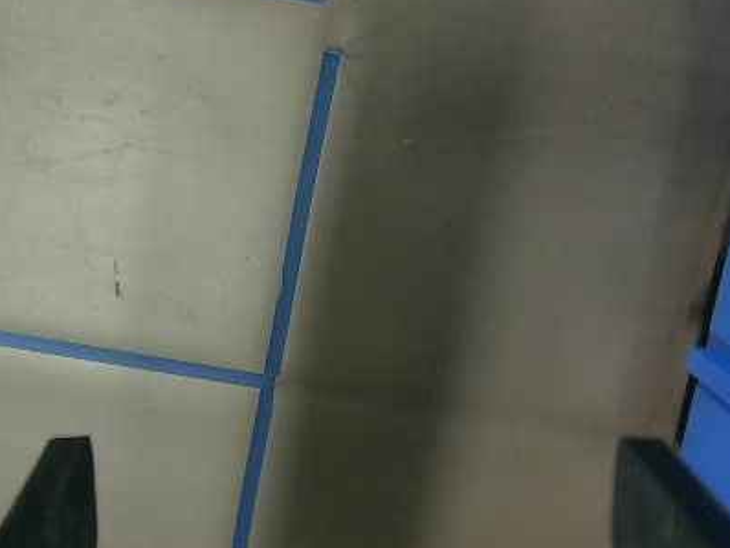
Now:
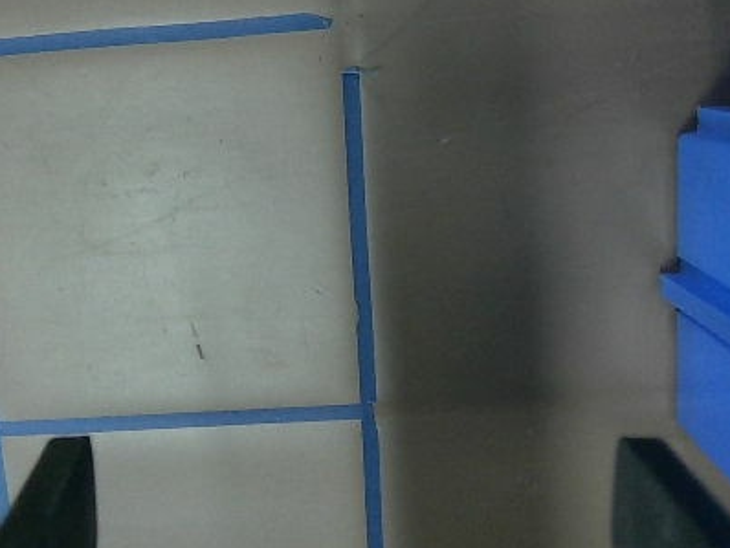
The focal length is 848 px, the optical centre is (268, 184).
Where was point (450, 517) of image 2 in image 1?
[319, 498]
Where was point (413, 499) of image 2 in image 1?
[289, 474]
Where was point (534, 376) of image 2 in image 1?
[432, 385]
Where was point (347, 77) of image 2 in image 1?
[328, 57]
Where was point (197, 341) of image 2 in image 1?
[116, 279]
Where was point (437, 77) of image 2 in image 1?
[416, 79]
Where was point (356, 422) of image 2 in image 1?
[254, 390]
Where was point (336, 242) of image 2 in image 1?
[277, 215]
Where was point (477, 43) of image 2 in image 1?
[463, 55]
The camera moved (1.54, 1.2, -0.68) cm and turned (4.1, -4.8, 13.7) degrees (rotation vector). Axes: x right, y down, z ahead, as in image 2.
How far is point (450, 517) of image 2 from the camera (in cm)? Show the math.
Same point in image 1: (319, 498)
Lens distortion: small
Without the rotation = (319, 498) rotated by (-4.1, 4.8, -13.7) degrees = (477, 542)
Shift in x = 477 - 450 = 27 px
Pixels from centre = 477 - 268 = 209 px
Depth = (focal length × move right - pixels from centre × move ahead) / shift = (848 × 1.54 - 209 × (-0.68)) / 27 = (1305.92 - (-142.12)) / 27 = 1448.04 / 27 = 53.6 cm
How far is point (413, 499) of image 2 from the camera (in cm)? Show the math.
Same point in image 1: (289, 474)
Lens distortion: small
Without the rotation = (289, 474) rotated by (-4.1, 4.8, -13.7) degrees = (440, 524)
Shift in x = 440 - 413 = 27 px
Pixels from centre = 440 - 268 = 172 px
Depth = (focal length × move right - pixels from centre × move ahead) / shift = (848 × 1.54 - 172 × (-0.68)) / 27 = (1305.92 - (-116.96)) / 27 = 1422.88 / 27 = 52.7 cm
